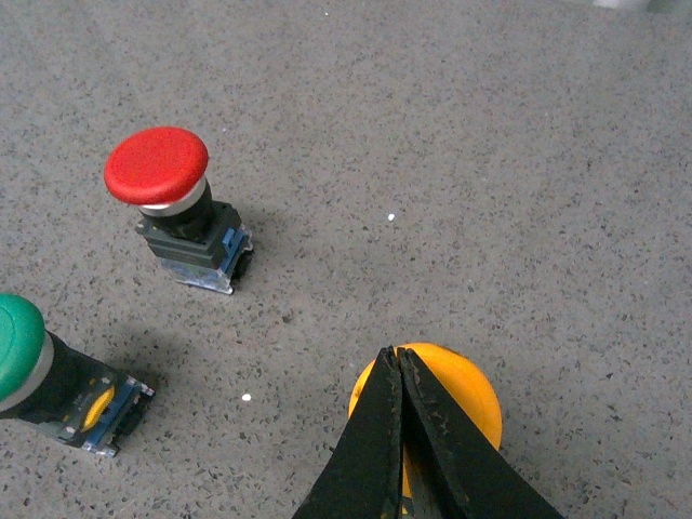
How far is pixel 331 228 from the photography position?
0.24 meters

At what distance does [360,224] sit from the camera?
240 mm

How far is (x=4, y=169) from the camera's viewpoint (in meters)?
0.27

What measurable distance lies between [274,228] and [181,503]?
13.7cm

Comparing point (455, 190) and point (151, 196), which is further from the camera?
point (455, 190)

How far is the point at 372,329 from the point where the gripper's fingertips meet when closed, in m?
0.11

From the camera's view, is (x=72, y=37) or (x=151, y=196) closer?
(x=151, y=196)

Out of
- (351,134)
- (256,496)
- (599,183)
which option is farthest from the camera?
(351,134)

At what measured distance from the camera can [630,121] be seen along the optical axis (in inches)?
10.81

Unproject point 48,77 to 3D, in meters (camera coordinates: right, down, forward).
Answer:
(-0.228, -0.143, 0.326)

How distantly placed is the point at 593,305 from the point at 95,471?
0.766 ft

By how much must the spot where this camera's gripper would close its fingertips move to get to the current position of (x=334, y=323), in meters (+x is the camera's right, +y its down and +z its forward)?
(-0.014, 0.006, 0.107)

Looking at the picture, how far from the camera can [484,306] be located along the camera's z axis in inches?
8.24

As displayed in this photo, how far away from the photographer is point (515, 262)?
0.728 ft

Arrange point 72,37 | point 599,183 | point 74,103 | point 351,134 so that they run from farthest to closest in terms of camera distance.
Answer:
1. point 72,37
2. point 74,103
3. point 351,134
4. point 599,183

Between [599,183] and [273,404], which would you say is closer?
[273,404]

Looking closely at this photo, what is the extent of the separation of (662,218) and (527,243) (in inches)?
3.08

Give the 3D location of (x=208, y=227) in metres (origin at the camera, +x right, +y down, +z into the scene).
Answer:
(-0.061, -0.016, 0.189)

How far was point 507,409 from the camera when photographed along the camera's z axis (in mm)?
183

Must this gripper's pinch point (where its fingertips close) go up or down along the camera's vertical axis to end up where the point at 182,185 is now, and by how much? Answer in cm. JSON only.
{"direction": "up", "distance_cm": 5.2}

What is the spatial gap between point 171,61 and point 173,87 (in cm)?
3.5

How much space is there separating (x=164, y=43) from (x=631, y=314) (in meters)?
0.38

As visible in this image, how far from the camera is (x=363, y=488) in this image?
0.06 m

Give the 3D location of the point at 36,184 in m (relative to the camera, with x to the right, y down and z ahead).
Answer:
(-0.192, -0.050, 0.264)

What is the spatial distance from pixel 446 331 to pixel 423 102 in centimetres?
17.0

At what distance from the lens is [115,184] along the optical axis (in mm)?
157

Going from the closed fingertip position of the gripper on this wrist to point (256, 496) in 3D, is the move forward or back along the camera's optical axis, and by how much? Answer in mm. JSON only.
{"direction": "forward", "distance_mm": 68}
